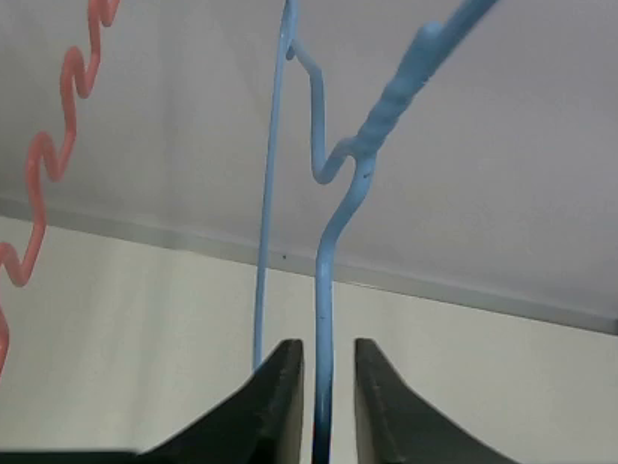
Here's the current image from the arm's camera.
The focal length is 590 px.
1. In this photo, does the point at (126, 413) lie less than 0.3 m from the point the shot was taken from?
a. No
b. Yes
a.
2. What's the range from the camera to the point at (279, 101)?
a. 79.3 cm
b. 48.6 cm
b.
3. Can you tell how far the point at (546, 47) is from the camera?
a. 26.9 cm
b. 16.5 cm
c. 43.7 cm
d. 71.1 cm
c.
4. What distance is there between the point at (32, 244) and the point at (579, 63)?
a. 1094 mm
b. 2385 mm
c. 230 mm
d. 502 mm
d.
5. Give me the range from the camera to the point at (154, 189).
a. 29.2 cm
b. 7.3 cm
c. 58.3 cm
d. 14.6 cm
c.
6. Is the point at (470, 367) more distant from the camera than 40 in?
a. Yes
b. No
b.
